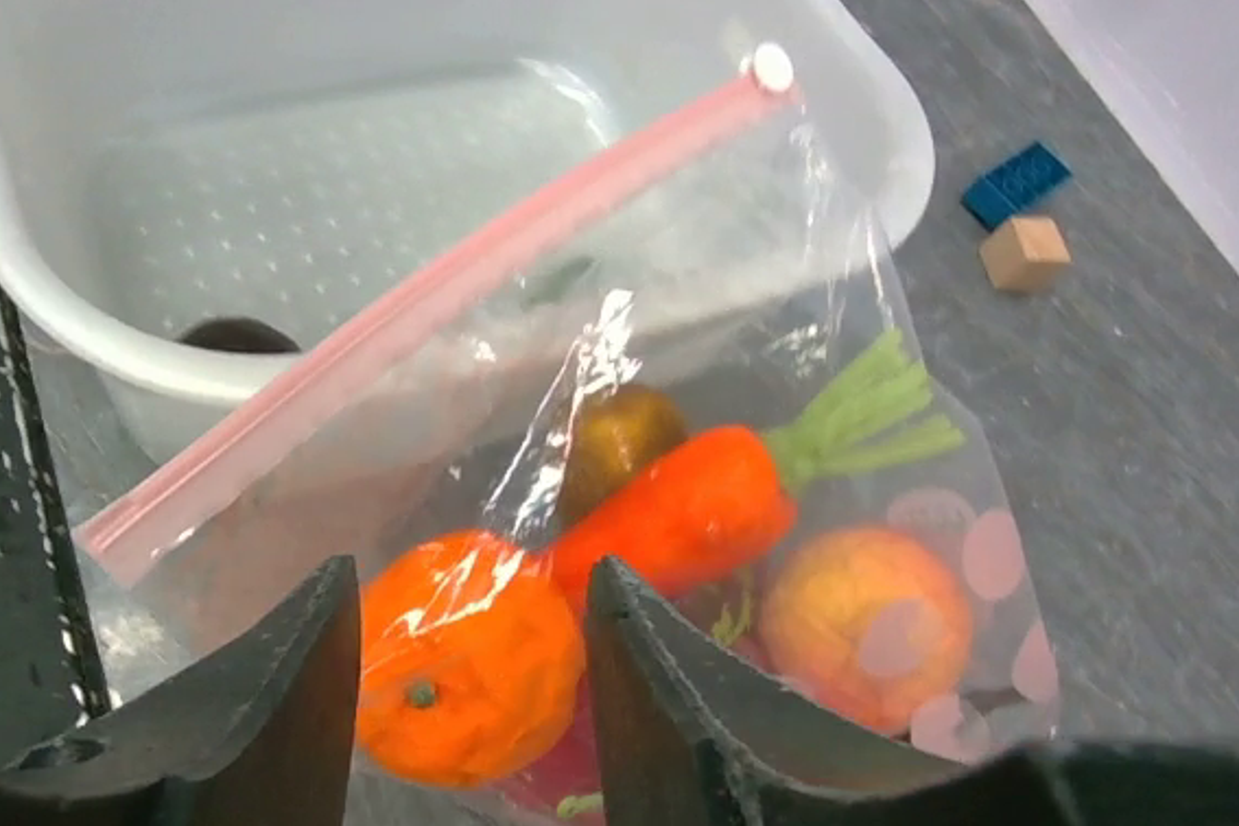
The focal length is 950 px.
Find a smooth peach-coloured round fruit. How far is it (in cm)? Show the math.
Position in the image: (864, 628)
Edge pixels: (776, 576), (962, 669)
Apparent span = sqrt((962 - 776)^2 + (669 - 576)^2) = 208 px
True span: about 5.8 cm
Distance = focal length * true span / apparent span = 950 * 5.8 / 208 = 26.5 cm
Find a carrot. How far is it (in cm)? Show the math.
Position in the image: (695, 518)
Edge pixels: (715, 429), (778, 542)
Apparent span = sqrt((778 - 715)^2 + (542 - 429)^2) = 129 px
True span: about 3.8 cm
Distance = focal length * true span / apparent span = 950 * 3.8 / 129 = 28.0 cm
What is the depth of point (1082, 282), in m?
0.563
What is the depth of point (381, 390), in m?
0.231
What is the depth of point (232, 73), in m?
0.465
